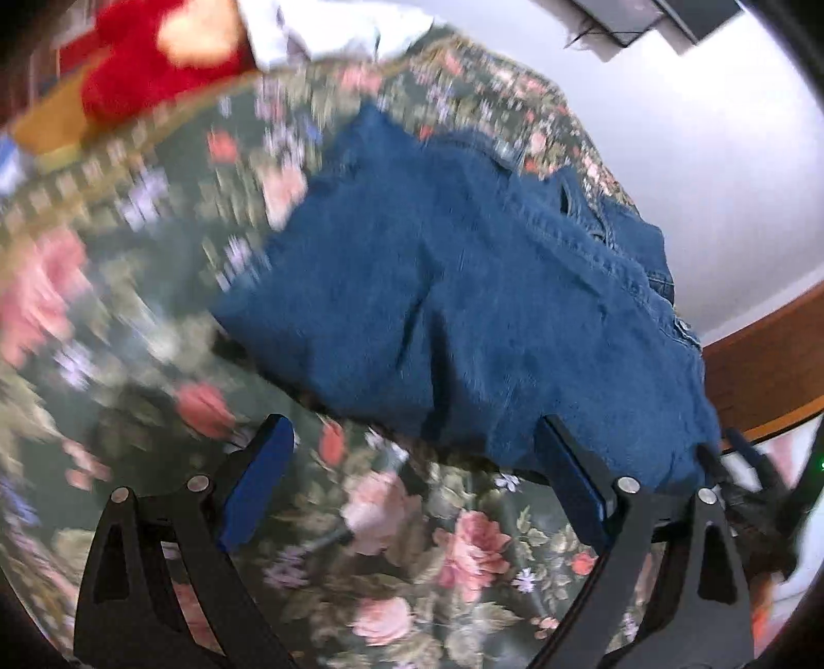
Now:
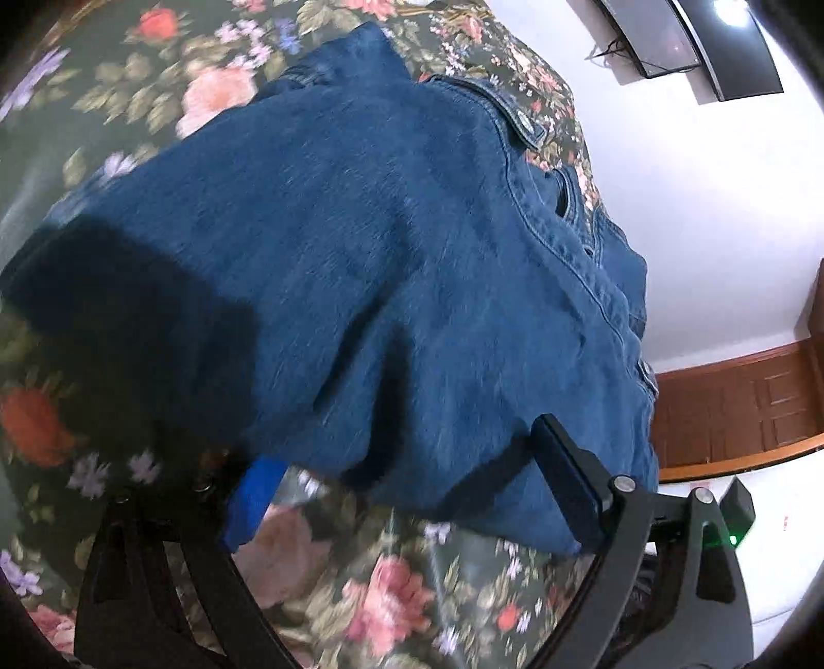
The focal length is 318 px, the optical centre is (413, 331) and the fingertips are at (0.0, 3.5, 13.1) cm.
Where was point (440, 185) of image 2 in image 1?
[449, 217]
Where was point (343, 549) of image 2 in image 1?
[431, 501]
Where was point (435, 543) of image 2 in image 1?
[506, 491]
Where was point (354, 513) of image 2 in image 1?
[437, 472]
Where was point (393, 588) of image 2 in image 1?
[476, 539]
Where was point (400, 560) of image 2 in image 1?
[480, 514]
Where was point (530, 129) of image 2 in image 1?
[509, 157]
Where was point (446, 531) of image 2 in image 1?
[515, 482]
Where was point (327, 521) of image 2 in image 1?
[417, 479]
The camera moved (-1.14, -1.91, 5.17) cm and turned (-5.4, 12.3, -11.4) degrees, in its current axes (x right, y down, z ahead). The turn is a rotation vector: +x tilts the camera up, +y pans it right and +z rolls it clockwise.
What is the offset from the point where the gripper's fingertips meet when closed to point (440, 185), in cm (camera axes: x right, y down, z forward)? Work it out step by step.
In image 1: (449, 217)
Lens distortion: small
Without the rotation = (449, 217) rotated by (5.4, -12.3, 11.4) degrees = (407, 186)
Parallax in x = 407 − 440 = -33 px
Pixels from centre = 407 − 413 = -6 px
Depth = (focal length × move right − pixels from centre × move ahead) / parallax = (318 × (-1.14) − (-6) × 5.17) / (-33) = (-362.52 − (-31.02)) / (-33) = -331.5 / (-33) = 10.0 cm
Right of the camera ≈ 0.9 cm
Down from the camera ≈ -5.0 cm
From the fingertips = (right, down, depth) − fingertips = (0.9, -5.0, 10.0) − (0.0, 3.5, 13.1) = (0.9, -8.5, -3.1) cm
Between the fingers? no
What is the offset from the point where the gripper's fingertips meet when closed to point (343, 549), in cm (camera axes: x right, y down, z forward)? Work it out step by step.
In image 1: (431, 501)
Lens distortion: too large to triangulate
Depth ≈ 11.5 cm
Right of the camera ≈ -3.1 cm
Down from the camera ≈ 9.8 cm
From the fingertips = (right, down, depth) − fingertips = (-3.1, 9.8, 11.5) − (0.0, 3.5, 13.1) = (-3.1, 6.3, -1.6) cm
Between the fingers? no
